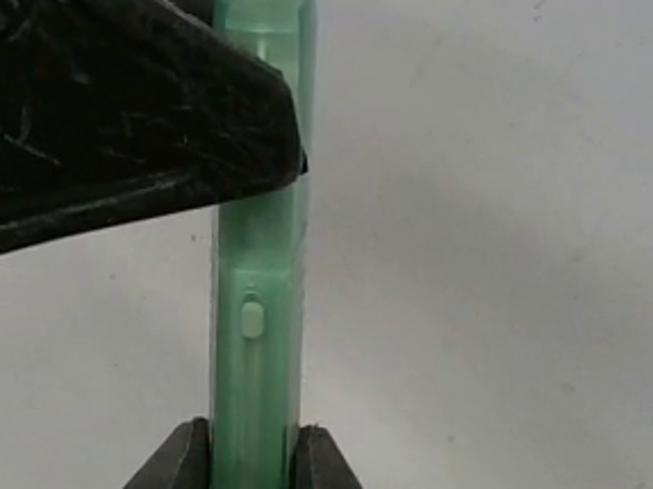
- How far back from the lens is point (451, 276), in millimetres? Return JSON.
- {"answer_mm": 350}
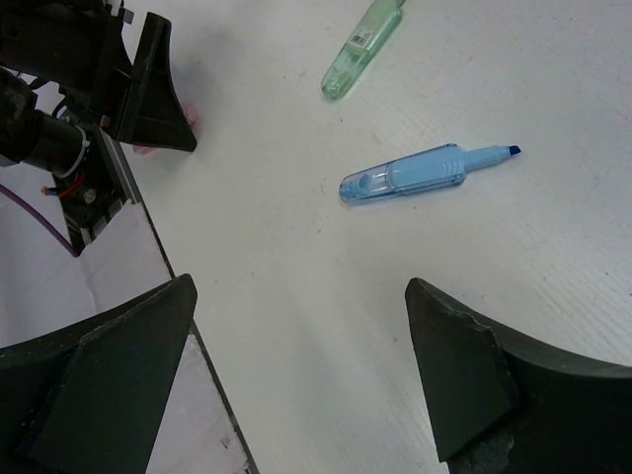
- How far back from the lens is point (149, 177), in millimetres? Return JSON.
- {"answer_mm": 406}
